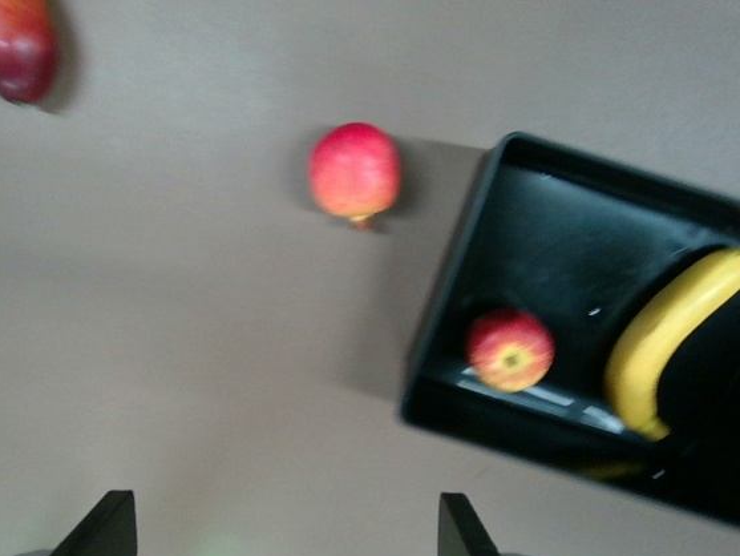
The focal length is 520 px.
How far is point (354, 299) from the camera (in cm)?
50.6
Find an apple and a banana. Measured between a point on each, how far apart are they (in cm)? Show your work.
Apple: pixel (509, 351), depth ≈ 43.7 cm
Banana: pixel (674, 341), depth ≈ 44.3 cm
Difference across the image ≈ 14.7 cm
Depth difference = 44.3 - 43.7 = 0.6 cm
Total distance = sqrt(difference across the image^2 + depth difference^2) = sqrt(14.7^2 + 0.6^2) = 14.7 cm
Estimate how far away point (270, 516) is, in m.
0.596
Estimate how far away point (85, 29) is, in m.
0.457
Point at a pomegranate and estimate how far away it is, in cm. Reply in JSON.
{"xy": [356, 170], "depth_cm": 40.1}
